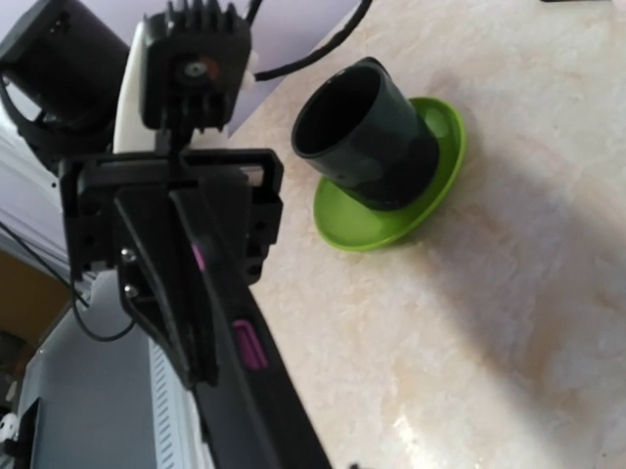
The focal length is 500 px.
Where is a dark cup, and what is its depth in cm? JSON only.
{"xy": [359, 132], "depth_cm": 32.5}
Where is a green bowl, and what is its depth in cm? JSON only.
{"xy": [350, 227], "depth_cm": 41.0}
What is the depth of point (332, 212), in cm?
43.1
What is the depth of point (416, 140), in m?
0.355
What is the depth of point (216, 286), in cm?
13.5
